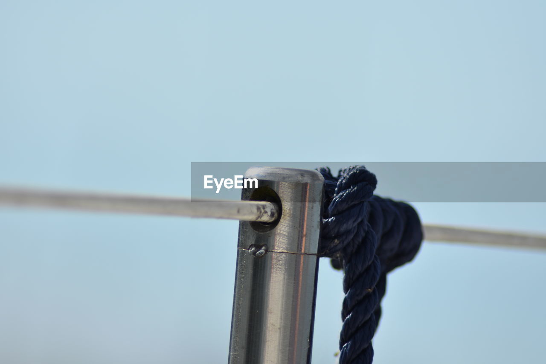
The navy braided rope at (364,251) is at a depth of 0.323m.
The depth of the hole in metal post is 0.305m.
Pixel (360,228) appears at a camera distance of 0.323m.
By my estimate, pixel (332,224) is 0.312m from the camera.
